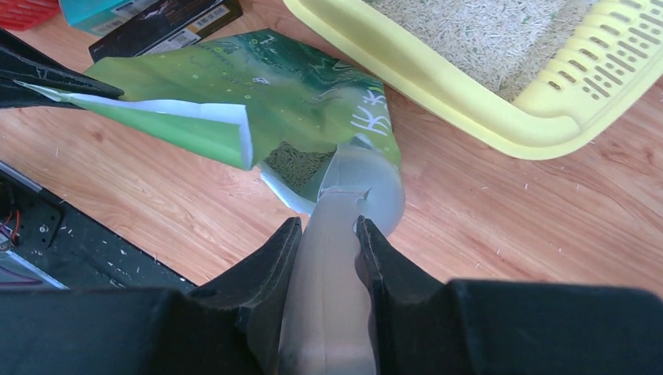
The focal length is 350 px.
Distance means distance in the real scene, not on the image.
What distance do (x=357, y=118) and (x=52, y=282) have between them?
568mm

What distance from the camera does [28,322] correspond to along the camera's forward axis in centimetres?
3.2

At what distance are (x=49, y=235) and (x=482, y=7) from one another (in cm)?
66.5

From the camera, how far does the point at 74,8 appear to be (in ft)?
1.361

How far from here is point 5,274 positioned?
542 mm

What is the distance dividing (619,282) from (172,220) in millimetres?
579

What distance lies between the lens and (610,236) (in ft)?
1.345

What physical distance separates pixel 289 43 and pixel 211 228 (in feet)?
0.911

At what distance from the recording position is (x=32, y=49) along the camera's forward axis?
6.76 inches

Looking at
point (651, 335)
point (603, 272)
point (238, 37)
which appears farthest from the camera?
point (603, 272)

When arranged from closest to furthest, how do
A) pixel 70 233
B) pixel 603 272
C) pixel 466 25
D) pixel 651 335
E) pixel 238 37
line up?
pixel 651 335 → pixel 238 37 → pixel 466 25 → pixel 603 272 → pixel 70 233

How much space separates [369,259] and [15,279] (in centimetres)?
68.7

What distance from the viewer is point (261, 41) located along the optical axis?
1.009ft

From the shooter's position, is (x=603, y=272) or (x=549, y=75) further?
(x=603, y=272)

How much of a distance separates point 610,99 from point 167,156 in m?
0.503

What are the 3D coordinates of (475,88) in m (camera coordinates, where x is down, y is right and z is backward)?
(-0.084, 0.122, -0.294)

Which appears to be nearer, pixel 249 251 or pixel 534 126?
pixel 534 126

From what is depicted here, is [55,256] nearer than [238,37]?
No

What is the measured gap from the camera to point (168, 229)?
493mm

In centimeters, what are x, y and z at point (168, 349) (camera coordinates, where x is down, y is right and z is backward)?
(1.7, -1.7, -3.6)

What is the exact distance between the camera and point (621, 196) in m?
0.402

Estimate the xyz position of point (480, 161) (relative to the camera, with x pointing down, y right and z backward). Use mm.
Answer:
(-31, 178, -418)

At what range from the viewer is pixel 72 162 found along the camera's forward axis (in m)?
0.500
